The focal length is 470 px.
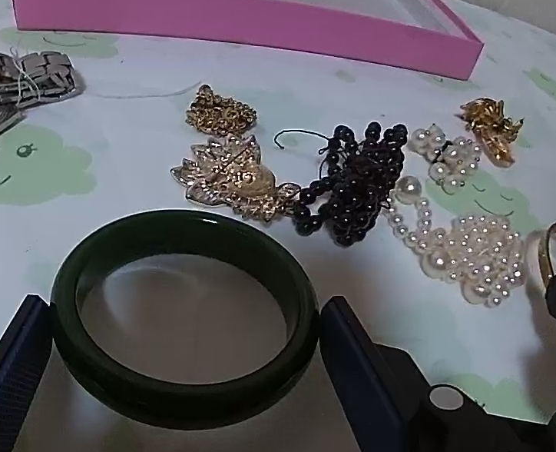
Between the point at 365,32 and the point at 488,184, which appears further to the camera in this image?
the point at 365,32

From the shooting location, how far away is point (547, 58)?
0.419 meters

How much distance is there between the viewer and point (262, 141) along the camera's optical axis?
0.652 feet

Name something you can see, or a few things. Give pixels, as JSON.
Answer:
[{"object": "green bangle", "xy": [183, 347]}]

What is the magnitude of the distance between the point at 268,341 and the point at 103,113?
11.6cm

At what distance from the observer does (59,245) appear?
13.8 cm

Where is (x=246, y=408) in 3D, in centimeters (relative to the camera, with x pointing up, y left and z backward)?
(-4.1, 0.6, -10.1)

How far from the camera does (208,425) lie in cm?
10.0

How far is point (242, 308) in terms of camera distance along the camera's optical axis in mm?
144

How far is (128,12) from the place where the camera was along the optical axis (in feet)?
0.727

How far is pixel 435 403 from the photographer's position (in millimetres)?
79

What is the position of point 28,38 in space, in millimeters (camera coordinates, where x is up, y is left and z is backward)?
(98, 128, -209)

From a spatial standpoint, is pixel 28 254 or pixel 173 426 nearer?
pixel 173 426

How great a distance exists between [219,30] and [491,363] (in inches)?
8.22

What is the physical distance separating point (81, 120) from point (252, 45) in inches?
4.59

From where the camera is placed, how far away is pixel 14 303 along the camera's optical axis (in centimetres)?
12.1

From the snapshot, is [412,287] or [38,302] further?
[412,287]

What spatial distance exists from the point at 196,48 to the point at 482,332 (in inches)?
7.65
